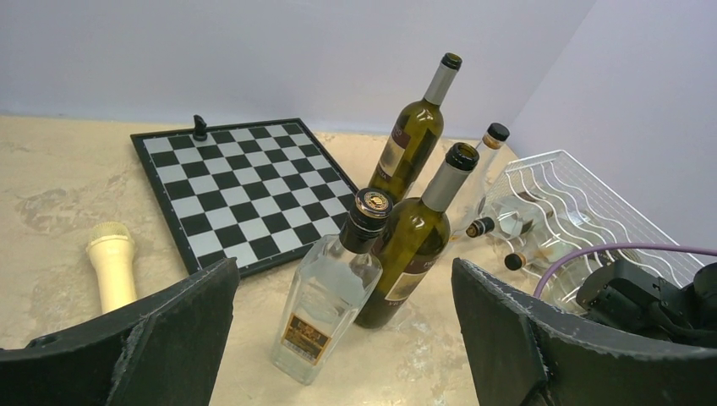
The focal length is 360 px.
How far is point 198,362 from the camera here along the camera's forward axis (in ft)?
0.348

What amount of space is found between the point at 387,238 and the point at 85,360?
0.345m

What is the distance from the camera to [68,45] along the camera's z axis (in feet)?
1.786

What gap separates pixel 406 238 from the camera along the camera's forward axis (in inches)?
15.02

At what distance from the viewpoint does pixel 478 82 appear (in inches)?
34.79

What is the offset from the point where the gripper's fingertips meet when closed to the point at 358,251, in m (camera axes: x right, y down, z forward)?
(0.003, 0.012, 0.139)

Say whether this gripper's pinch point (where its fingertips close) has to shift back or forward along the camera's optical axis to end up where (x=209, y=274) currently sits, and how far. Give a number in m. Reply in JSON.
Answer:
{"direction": "back", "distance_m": 0.031}

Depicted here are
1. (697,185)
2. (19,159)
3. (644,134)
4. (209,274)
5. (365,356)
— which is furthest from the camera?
(644,134)

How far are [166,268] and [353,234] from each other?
0.324m

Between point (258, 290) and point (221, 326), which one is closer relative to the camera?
point (221, 326)

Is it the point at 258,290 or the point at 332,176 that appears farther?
the point at 332,176

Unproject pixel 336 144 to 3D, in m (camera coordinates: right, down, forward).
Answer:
(-0.058, -0.133, 0.780)

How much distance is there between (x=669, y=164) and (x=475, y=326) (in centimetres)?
82.5

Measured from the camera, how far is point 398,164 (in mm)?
596

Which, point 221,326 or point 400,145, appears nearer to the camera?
point 221,326

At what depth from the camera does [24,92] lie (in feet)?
1.866

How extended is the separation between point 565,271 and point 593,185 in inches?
8.05

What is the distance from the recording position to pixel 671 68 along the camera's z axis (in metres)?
0.701

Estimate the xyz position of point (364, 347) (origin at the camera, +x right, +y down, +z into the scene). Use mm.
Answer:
(1, 188, 483)

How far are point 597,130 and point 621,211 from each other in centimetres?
22.5

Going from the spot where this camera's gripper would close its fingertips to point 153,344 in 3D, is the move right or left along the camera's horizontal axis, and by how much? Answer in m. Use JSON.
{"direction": "left", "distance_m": 0.040}

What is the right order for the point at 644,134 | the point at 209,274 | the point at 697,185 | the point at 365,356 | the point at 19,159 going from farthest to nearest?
1. the point at 644,134
2. the point at 697,185
3. the point at 19,159
4. the point at 365,356
5. the point at 209,274

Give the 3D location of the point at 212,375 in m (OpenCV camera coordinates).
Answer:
(-0.050, 0.056, 0.119)

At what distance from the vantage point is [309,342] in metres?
0.355

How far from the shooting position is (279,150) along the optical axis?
0.674 metres

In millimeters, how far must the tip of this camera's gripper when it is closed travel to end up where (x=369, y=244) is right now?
135

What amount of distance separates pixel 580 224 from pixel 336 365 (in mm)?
523
